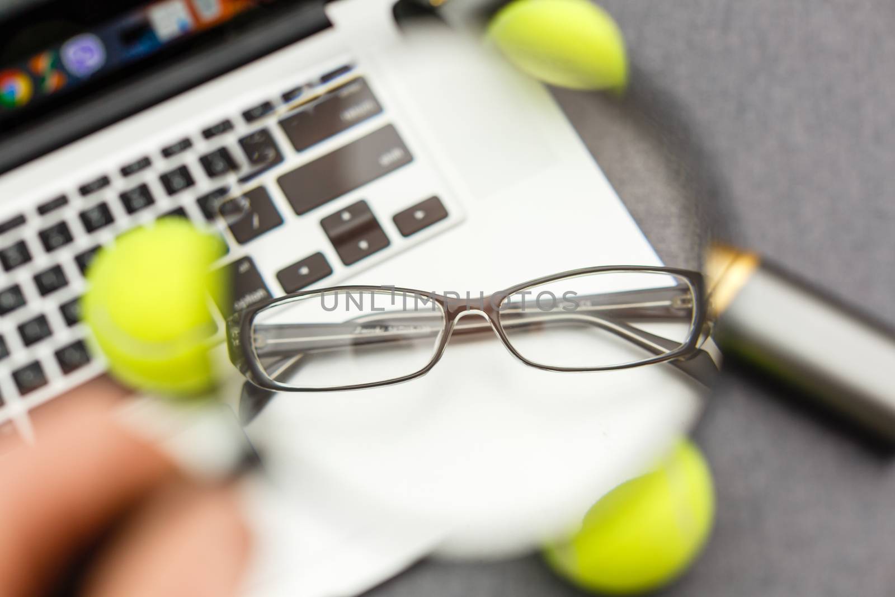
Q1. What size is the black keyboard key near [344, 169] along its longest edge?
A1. 4.0 centimetres.

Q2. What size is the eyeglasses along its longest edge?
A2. 15.7 centimetres.

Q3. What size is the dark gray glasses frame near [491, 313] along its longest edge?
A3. 15.9 centimetres.

